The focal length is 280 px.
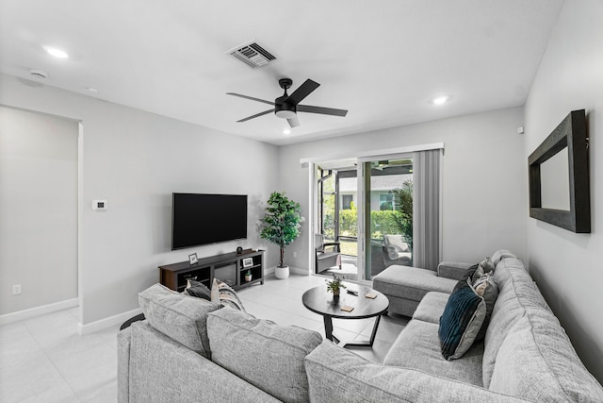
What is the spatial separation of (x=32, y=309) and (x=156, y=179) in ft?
7.17

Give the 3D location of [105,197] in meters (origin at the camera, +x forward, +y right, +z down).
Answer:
(3.32, -2.31, -0.04)

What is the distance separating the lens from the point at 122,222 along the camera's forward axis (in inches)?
138

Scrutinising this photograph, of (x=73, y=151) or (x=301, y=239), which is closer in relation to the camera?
(x=73, y=151)

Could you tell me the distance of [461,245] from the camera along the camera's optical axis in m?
3.92

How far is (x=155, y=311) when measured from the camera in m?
1.50

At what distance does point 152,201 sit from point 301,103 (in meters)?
2.39

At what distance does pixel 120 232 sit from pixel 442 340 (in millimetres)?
3587

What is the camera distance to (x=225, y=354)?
1.20m

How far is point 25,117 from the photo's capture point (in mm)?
3531

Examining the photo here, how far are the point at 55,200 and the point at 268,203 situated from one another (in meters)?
3.12

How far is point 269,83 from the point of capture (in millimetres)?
2883

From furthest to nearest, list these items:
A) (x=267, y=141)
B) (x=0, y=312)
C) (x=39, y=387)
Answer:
(x=267, y=141) > (x=0, y=312) > (x=39, y=387)

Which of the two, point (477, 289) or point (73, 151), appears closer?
point (477, 289)

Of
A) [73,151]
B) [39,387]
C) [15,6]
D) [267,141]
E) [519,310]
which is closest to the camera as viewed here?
[519,310]

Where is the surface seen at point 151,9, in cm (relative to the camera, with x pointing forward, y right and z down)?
(181, -97, -123)

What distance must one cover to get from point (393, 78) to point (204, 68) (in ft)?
5.96

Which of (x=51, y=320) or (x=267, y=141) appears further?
(x=267, y=141)

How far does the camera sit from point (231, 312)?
4.36 feet

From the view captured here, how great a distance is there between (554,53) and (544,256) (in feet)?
5.19

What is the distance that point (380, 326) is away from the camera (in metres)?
3.25

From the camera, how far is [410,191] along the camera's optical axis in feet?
14.4

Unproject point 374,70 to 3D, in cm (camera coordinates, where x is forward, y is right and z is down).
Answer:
(264, 68, -122)
